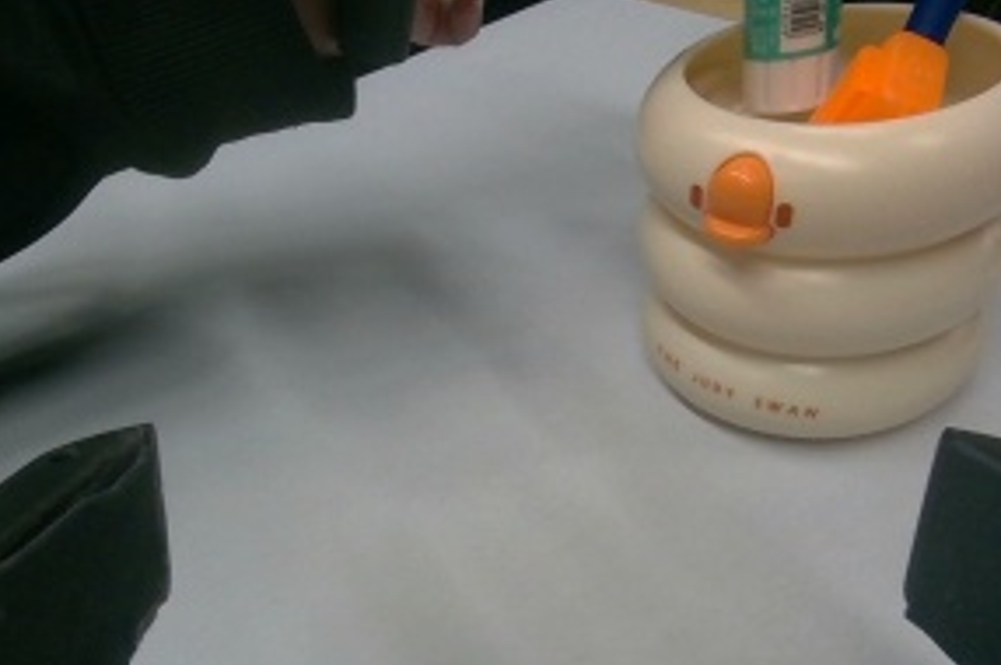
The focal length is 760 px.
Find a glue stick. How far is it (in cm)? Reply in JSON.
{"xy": [785, 78], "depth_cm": 21.4}
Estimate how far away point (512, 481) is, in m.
0.246
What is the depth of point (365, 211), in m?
0.396
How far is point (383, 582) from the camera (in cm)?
22.6
